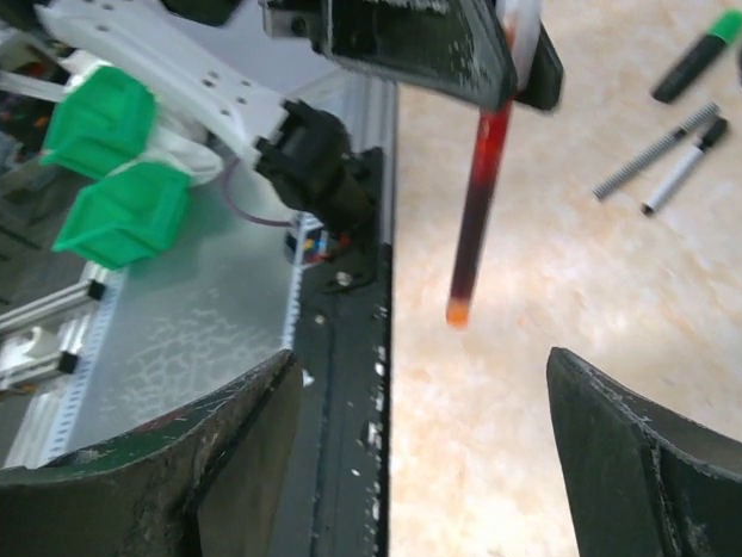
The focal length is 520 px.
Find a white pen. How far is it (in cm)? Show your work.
Pixel: (718, 130)
Edge pixels: (644, 214), (726, 120)
Apparent size = sqrt((726 - 644)^2 + (214 - 120)^2) = 125 px
Actual size ≈ 10.5 cm
Depth = focal length * actual size / apparent size = 520 * 10.5 / 125 = 43.7 cm
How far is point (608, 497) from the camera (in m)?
0.099
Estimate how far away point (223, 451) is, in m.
0.092
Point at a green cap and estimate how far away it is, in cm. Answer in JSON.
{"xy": [731, 24], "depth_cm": 47.5}
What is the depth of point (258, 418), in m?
0.109
